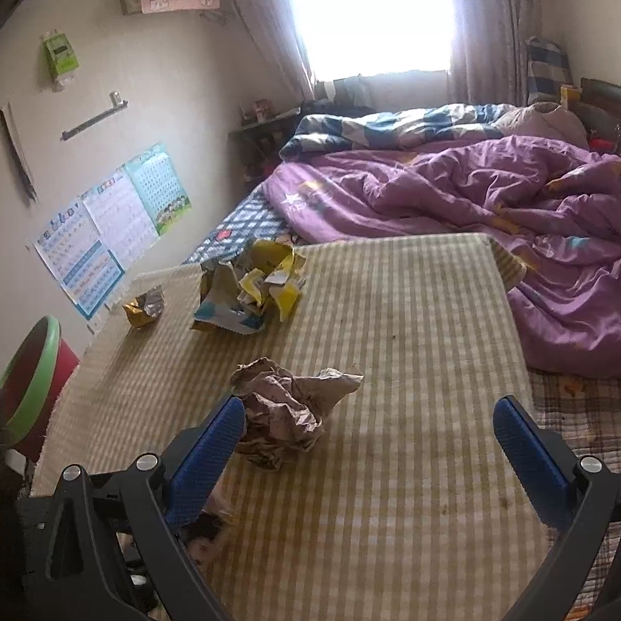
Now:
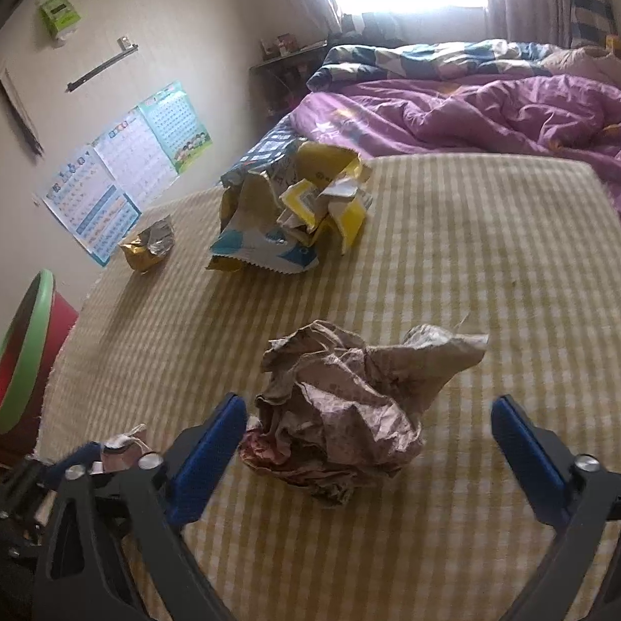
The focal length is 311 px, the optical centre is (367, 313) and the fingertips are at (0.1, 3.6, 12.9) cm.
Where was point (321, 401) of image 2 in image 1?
[267, 402]
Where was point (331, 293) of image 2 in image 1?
[272, 347]
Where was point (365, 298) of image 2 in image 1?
[294, 350]
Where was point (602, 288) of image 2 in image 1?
[466, 334]
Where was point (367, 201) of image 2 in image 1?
[301, 282]
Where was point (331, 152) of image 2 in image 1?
[275, 248]
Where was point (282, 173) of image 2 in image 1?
[242, 262]
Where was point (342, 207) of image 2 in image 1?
[279, 290]
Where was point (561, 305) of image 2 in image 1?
[427, 349]
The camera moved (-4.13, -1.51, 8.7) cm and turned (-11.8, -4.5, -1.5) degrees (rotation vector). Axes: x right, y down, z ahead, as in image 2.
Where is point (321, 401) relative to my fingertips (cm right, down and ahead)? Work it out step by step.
In image 1: (267, 402)
Lens distortion: too large to triangulate
Estimated depth ≈ 9.9 cm
Right of the camera = (x − centre x) × depth / focal length = (321 − 367) × 9.9 / 311 = -1.5 cm
Down from the camera = (y − centre y) × depth / focal length = (401 − 313) × 9.9 / 311 = 2.8 cm
From the fingertips = (right, down, depth) − fingertips = (-1.5, 2.8, 9.9) − (0.1, 3.6, 12.9) = (-1.6, -0.8, -3.0) cm
Between the fingers? maybe
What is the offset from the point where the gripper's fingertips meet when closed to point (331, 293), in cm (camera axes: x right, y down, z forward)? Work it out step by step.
In image 1: (272, 347)
Lens distortion: too large to triangulate
Estimated depth ≈ 18.4 cm
Right of the camera = (x − centre x) × depth / focal length = (331 − 367) × 18.4 / 311 = -2.1 cm
Down from the camera = (y − centre y) × depth / focal length = (293 − 313) × 18.4 / 311 = -1.2 cm
From the fingertips = (right, down, depth) − fingertips = (-2.1, -1.2, 18.4) − (0.1, 3.6, 12.9) = (-2.2, -4.8, 5.5) cm
Between the fingers? no
